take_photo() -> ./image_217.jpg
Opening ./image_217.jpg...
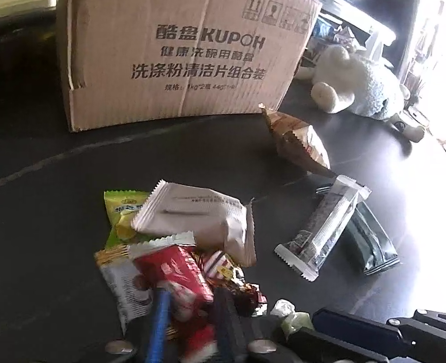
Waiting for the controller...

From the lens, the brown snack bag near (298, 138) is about 21.7 centimetres away.
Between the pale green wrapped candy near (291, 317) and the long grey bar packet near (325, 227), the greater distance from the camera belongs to the long grey bar packet.
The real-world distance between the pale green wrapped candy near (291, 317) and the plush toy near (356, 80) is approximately 40.4 centimetres.
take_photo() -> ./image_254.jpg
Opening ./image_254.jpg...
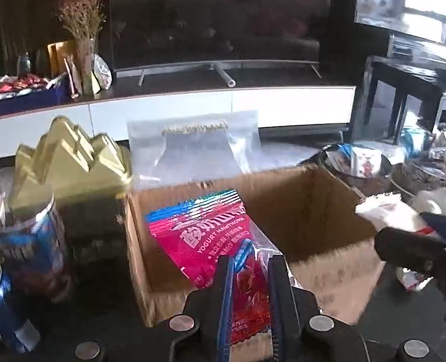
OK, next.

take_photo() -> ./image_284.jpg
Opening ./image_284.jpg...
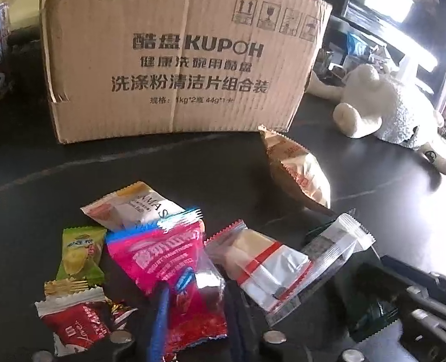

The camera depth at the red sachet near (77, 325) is 8.6 centimetres.
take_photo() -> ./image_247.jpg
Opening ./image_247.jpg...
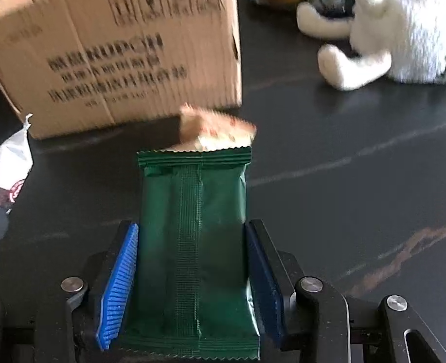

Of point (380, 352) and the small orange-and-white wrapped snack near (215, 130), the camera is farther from the small orange-and-white wrapped snack near (215, 130).
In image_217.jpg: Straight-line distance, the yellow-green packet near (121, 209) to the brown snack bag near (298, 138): 14.7 centimetres.
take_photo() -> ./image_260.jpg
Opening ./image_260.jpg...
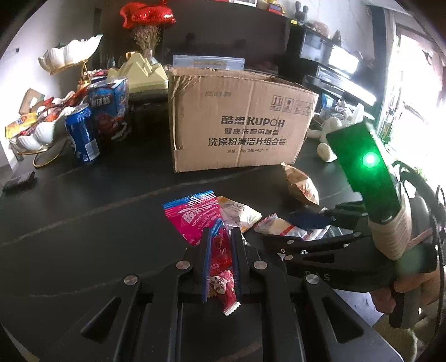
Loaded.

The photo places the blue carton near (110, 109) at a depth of 26.3 centimetres.
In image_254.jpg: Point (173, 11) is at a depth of 135.7 centimetres.
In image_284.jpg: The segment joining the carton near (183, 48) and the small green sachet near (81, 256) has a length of 15.6 centimetres.
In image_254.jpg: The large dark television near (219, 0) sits 136.9 centimetres from the camera.
